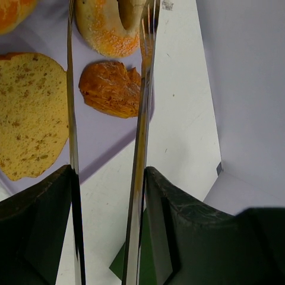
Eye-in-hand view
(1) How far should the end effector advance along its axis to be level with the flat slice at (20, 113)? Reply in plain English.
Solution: The approach-axis offset between the TCP and the flat slice at (20, 113) is 5.1 centimetres.
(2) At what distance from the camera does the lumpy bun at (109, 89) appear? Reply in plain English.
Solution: The camera sees the lumpy bun at (109, 89) at a depth of 24.3 centimetres.
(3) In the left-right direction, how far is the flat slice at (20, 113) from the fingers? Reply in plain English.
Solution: The left/right displacement of the flat slice at (20, 113) relative to the tool tip is 7.0 centimetres left.
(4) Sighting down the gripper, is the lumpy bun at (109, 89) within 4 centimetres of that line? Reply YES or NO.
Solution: YES
